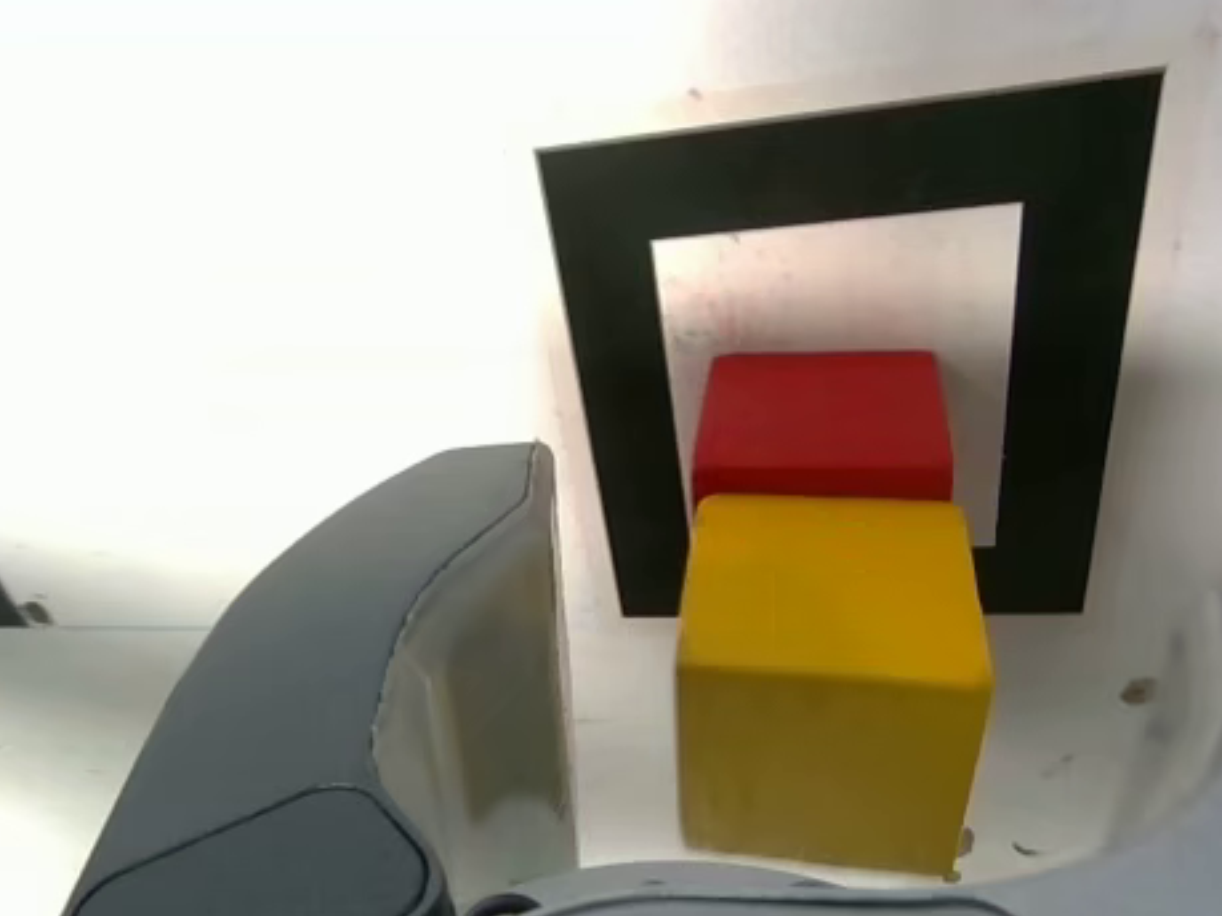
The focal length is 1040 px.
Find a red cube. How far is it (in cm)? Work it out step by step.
Position in the image: (829, 427)
Endpoints: (698, 428), (945, 425)
Size in pixels = sqrt((945 - 698)^2 + (428 - 425)^2) = 247 px
Real size: about 4.0 cm
Distance from the camera = focal length * real size / size in pixels = 1040 * 4.0 / 247 = 16.8 cm
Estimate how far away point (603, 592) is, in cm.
23.8
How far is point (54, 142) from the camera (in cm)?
19.8
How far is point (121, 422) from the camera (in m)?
0.237
